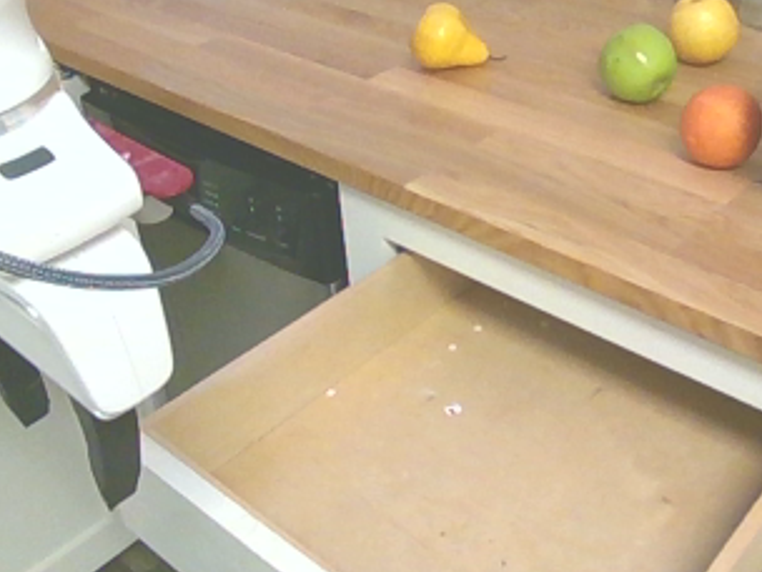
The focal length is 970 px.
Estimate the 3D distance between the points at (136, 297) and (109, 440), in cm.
10.8
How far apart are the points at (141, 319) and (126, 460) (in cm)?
12.0
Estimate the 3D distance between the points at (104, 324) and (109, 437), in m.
0.10
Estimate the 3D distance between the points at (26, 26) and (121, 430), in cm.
19.8
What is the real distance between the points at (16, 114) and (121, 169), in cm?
4.7
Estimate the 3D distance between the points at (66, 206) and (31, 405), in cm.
21.8
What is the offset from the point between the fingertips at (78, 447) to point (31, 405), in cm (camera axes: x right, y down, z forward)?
-3.3, -2.1, 1.5
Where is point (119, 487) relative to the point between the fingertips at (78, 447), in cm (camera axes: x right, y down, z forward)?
3.4, 1.4, -3.1
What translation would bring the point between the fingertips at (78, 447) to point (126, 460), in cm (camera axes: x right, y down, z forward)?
4.0, -0.2, -3.8
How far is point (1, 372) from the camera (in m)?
0.52
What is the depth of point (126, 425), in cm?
47.6
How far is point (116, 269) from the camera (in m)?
0.40
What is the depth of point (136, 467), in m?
0.50
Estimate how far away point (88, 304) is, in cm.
38.8
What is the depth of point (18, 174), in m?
0.38
